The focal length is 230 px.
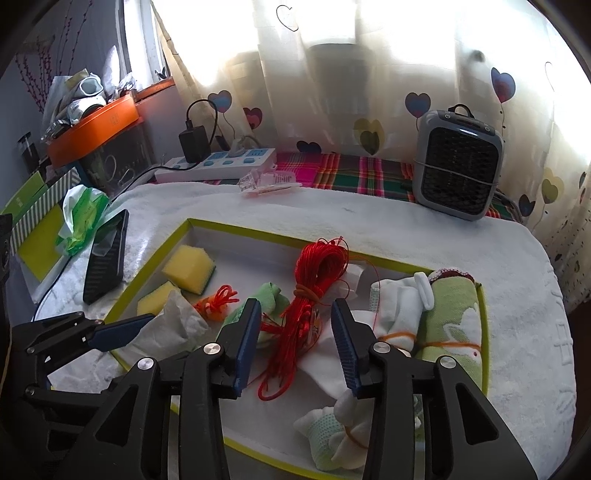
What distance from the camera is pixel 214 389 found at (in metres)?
0.062

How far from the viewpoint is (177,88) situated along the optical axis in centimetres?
34.1

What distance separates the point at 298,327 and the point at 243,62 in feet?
1.450

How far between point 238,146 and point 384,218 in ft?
0.927

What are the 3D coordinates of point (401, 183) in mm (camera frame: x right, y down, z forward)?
(167, -100, 316)

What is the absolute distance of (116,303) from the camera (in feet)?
0.474

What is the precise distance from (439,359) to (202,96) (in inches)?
18.72

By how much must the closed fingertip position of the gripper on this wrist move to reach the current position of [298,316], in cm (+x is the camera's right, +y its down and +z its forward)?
(0.2, 0.5, 0.3)

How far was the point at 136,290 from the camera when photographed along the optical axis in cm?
16.5

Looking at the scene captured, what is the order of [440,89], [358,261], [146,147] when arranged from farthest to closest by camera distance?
[146,147] > [440,89] > [358,261]

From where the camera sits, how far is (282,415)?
115mm

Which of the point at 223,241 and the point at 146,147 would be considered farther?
the point at 146,147

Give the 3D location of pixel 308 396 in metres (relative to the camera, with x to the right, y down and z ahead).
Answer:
(0.010, 0.095, 0.123)

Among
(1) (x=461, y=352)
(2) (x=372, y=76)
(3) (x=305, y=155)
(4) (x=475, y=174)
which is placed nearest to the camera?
(1) (x=461, y=352)

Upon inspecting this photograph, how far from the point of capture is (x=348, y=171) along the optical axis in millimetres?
351

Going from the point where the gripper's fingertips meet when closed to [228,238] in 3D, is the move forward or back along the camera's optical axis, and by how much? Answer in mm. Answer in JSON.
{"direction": "forward", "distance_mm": 76}

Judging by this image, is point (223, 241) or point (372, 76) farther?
point (372, 76)

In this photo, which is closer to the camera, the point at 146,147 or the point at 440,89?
the point at 440,89

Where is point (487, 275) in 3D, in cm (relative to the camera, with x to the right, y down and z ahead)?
(19.5, 2.8, 16.6)

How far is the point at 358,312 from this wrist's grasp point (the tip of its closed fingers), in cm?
3.9

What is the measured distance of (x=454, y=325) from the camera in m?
0.103

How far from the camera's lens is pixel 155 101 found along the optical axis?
39.3cm

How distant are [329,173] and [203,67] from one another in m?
0.317

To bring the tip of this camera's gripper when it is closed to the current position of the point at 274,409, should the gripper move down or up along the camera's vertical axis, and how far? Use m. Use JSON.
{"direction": "down", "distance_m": 0.067}

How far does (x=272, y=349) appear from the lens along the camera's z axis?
139mm

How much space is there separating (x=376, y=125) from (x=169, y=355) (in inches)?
16.39

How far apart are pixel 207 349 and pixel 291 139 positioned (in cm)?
40.2
